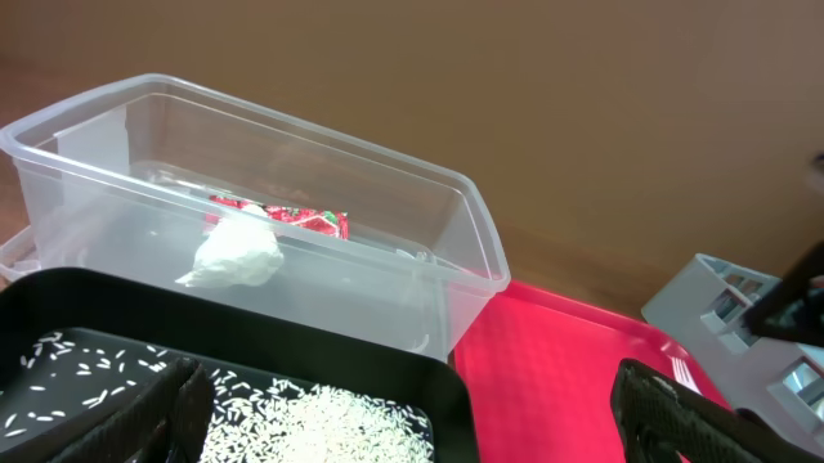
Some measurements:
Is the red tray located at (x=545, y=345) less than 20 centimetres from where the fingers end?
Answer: Nope.
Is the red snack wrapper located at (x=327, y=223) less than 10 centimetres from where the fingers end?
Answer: Nope.
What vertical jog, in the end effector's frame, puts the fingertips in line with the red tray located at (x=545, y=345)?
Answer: Down by 20.9 centimetres.
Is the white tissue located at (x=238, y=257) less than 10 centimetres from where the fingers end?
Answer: Nope.
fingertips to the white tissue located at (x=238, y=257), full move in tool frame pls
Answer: Left by 10.7 centimetres, down by 5.5 centimetres, forward by 15.3 centimetres.
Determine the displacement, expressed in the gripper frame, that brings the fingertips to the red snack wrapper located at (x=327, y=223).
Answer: Left by 8.6 centimetres, down by 10.4 centimetres, forward by 31.1 centimetres.
